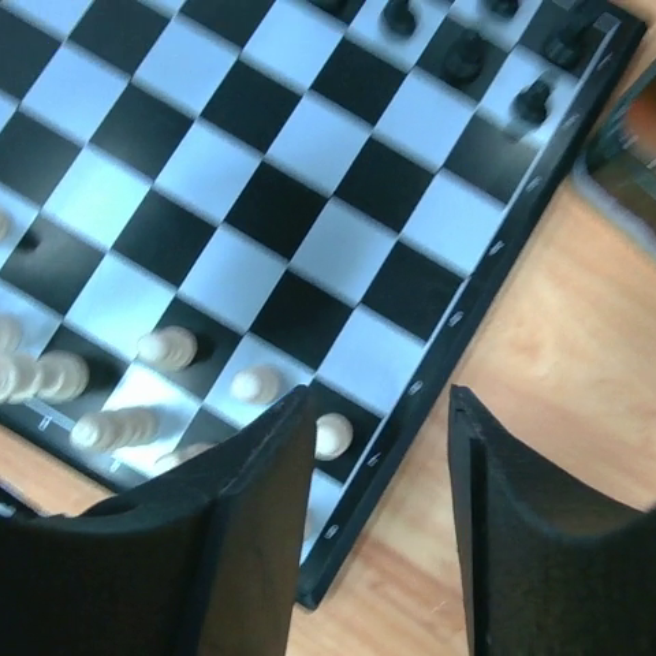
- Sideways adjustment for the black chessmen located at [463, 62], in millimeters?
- Right 30 mm
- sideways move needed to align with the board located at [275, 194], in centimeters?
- Left 4.6 cm
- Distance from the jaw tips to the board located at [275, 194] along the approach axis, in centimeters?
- 11.0 cm
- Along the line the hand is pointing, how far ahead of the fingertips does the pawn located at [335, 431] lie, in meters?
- 0.031 m
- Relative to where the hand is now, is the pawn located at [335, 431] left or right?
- Left
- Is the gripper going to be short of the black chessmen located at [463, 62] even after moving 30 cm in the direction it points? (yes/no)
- No
